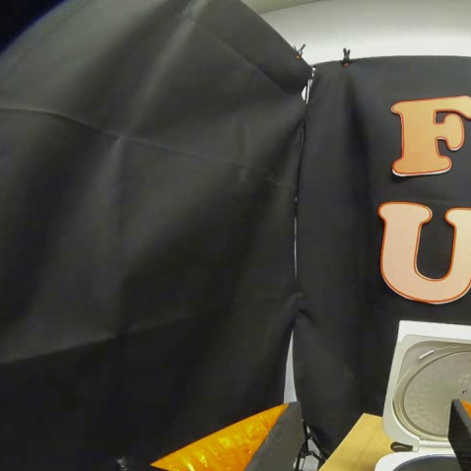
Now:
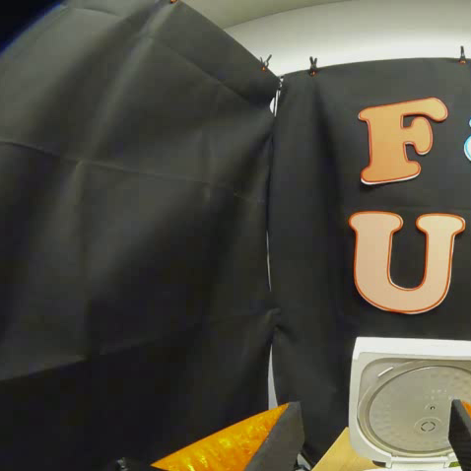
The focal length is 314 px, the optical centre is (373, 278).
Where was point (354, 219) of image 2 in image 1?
[383, 209]
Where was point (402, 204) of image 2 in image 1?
[432, 197]
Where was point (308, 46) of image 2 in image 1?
[341, 38]
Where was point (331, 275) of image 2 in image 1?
[358, 262]
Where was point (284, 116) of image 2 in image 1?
[316, 105]
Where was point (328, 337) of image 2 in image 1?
[351, 324]
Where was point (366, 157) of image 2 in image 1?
[398, 149]
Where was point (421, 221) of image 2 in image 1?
[450, 214]
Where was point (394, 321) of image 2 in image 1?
[418, 310]
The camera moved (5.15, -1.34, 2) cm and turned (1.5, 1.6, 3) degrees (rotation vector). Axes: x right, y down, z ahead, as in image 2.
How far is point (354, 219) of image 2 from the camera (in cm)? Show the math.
In image 1: (383, 209)
Lens distortion: too large to triangulate
Depth ~ 92.1 cm
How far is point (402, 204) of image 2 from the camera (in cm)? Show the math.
In image 1: (432, 197)
Lens distortion: too large to triangulate
Depth ~ 88.0 cm
